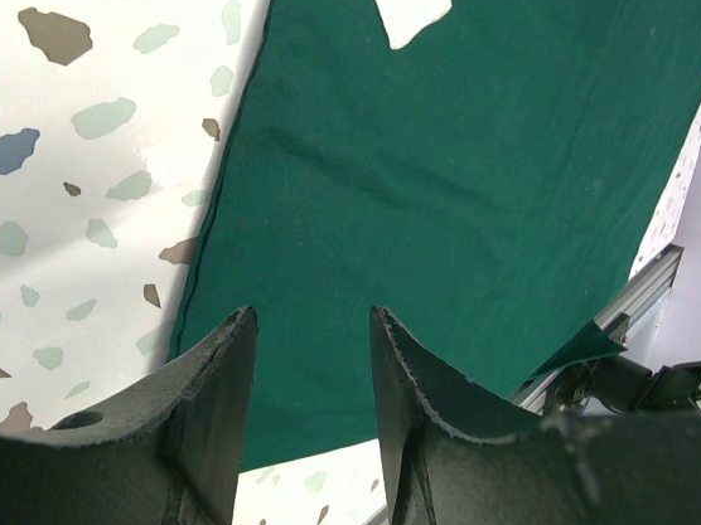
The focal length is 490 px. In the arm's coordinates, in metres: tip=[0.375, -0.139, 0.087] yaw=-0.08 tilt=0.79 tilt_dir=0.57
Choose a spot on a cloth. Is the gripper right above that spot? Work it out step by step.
Cloth: pixel (465, 179)
Going straight down, the gripper lands at: (209, 238)
Gap right in the picture ~ 0.173 m
Gap up in the picture ~ -0.008 m (as if seen from straight overhead; perspective puts the point's pixel above the landing spot)
Picture right, in the arm's axes = (cos(yaw), sin(yaw)) = (cos(-0.08), sin(-0.08)) = (0.997, -0.080)
Picture up, in the arm's axes = (-sin(yaw), cos(yaw)) = (0.080, 0.997)
Move = gap right * picture right + gap up * picture up = 0.173 * (0.997, -0.080) + (-0.008) * (0.080, 0.997) = (0.172, -0.022) m
Goal = tip + move = (0.375, -0.139) + (0.172, -0.022) = (0.547, -0.161) m
Distance to move = sqrt(0.172**2 + (-0.022)**2) = 0.173 m
Lined up (within 0.02 m)? 0.173 >= 0.02, so no
